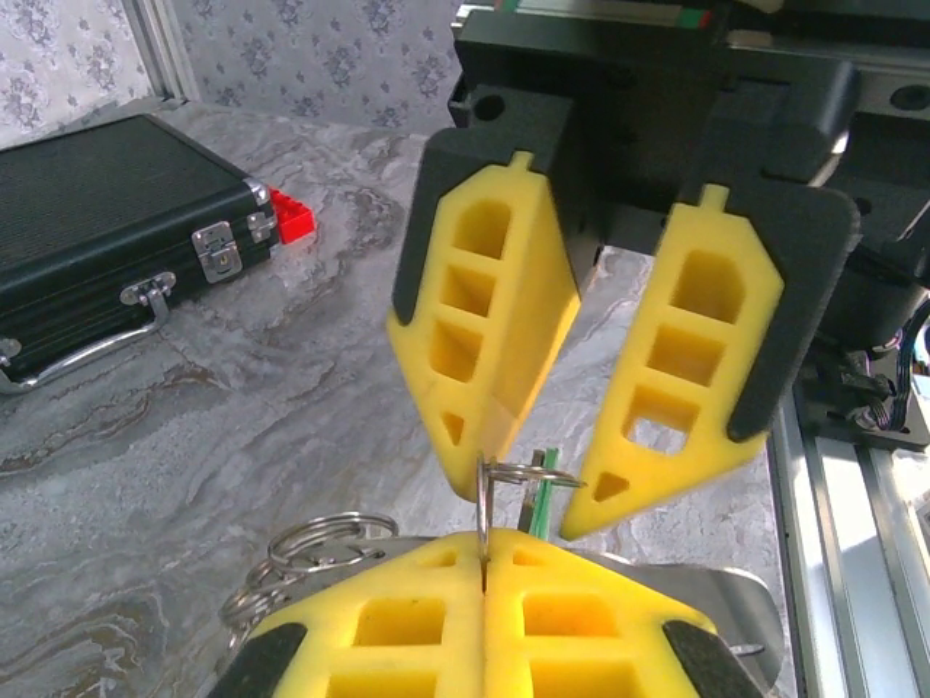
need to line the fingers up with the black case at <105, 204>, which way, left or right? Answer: Left.
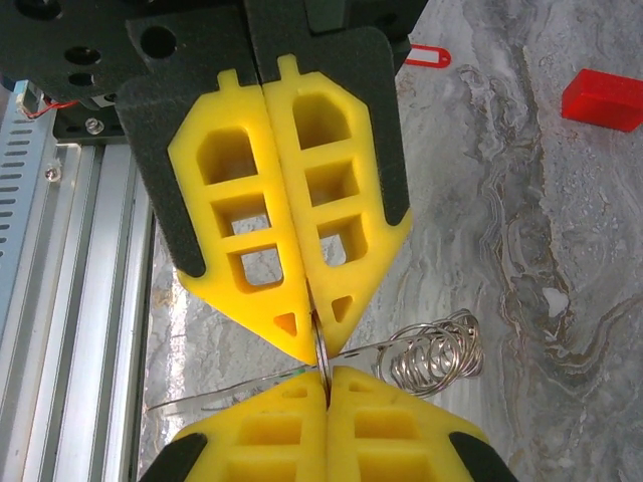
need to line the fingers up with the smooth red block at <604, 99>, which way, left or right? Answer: Right.
